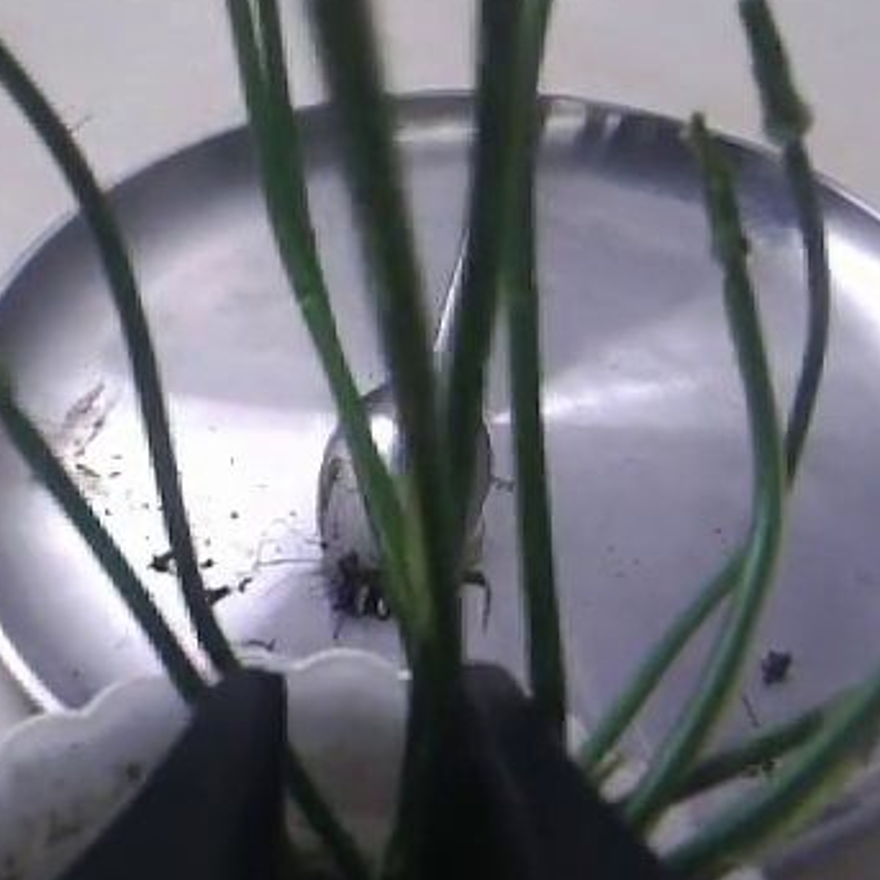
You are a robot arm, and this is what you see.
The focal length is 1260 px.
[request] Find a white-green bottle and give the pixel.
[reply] No white-green bottle in view
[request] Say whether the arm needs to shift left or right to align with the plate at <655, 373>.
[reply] Right
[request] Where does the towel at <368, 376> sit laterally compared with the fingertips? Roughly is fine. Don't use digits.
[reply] Not in this picture
